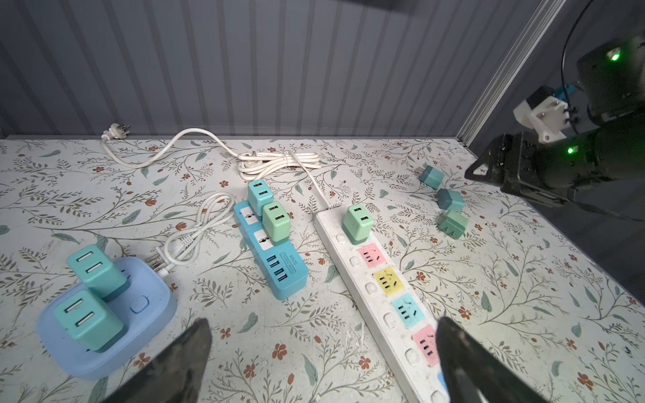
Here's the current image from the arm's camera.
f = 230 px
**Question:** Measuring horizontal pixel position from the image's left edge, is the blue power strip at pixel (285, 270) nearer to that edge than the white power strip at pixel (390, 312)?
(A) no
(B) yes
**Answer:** (B)

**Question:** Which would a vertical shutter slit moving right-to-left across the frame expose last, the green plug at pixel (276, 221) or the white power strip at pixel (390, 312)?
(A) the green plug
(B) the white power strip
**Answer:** (A)

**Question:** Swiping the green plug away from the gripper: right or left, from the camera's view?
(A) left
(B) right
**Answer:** (A)

